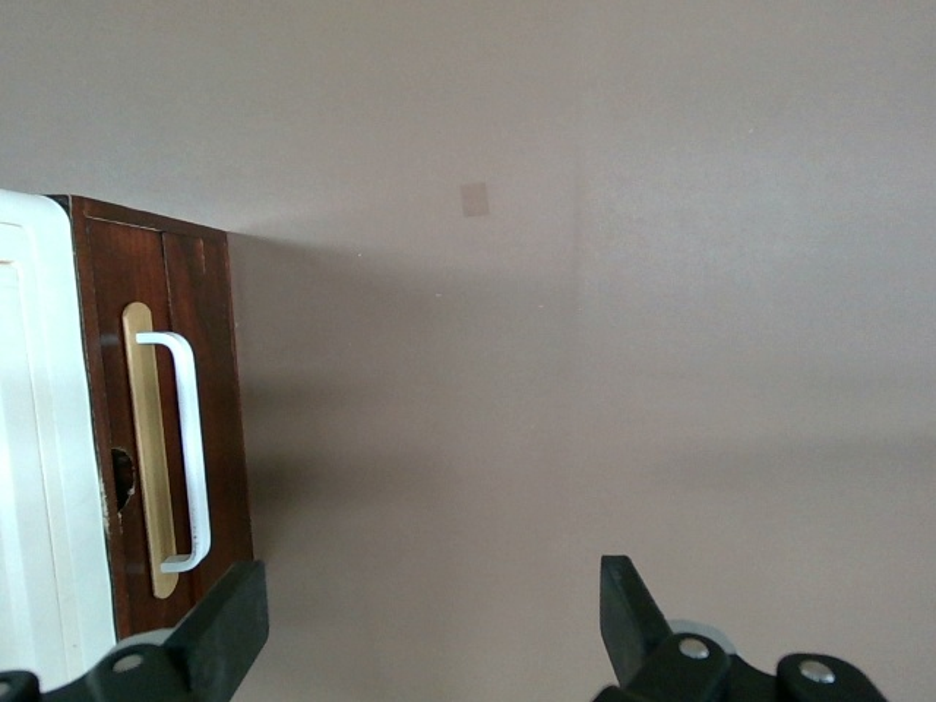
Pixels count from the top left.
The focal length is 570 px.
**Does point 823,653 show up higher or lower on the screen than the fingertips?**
lower

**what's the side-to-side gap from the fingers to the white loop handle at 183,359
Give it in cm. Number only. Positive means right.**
-18.8

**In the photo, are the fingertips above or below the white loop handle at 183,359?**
below

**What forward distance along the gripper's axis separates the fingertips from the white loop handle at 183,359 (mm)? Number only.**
237

